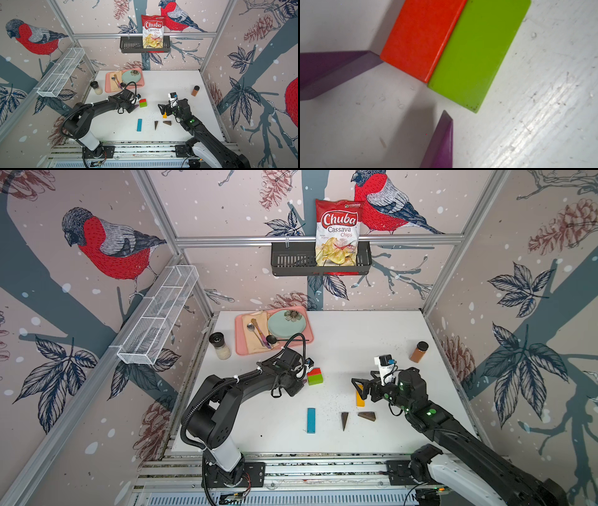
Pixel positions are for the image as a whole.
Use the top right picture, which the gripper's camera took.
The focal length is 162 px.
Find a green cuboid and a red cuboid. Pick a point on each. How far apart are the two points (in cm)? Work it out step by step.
Green cuboid: pixel (480, 40), depth ≈ 8.2 cm
Red cuboid: pixel (427, 17), depth ≈ 8.4 cm
Gap in the image plane ≈ 2.9 cm
Depth gap = 8.4 - 8.2 = 0.2 cm
Distance = sqrt(gap in the image plane^2 + depth gap^2) = sqrt(2.9^2 + 0.2^2) = 2.9 cm
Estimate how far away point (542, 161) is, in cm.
11.0
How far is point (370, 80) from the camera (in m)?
0.116
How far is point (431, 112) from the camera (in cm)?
11.4
